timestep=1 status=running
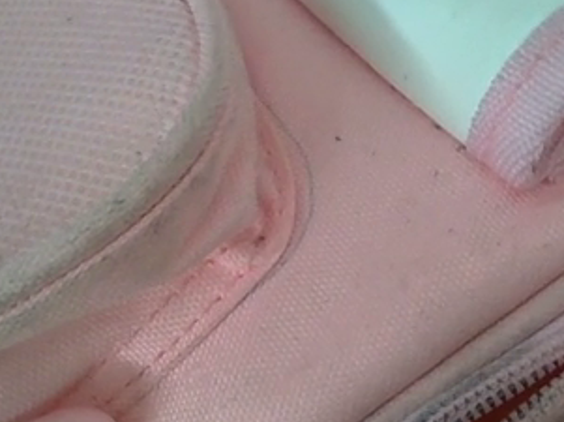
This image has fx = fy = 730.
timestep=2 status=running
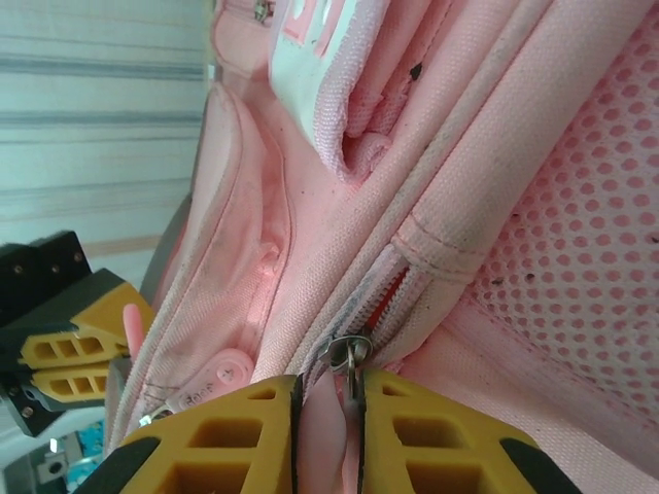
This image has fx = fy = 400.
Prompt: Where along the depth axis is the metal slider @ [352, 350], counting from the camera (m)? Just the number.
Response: 0.090

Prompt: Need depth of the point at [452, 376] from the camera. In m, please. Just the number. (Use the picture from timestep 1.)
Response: 0.096

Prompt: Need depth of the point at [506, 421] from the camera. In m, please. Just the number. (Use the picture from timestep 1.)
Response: 0.091

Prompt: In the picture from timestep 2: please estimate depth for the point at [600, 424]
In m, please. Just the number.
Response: 0.096

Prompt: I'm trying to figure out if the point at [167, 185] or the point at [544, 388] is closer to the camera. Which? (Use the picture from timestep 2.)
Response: point at [544, 388]

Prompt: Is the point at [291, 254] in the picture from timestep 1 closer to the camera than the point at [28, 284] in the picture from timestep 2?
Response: yes

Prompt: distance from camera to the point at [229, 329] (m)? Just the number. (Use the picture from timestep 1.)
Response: 0.113

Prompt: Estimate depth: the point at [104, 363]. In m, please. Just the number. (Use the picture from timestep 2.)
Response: 0.186

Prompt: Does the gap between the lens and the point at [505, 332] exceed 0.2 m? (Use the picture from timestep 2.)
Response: no

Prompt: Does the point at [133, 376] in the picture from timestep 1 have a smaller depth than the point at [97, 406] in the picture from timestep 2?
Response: yes

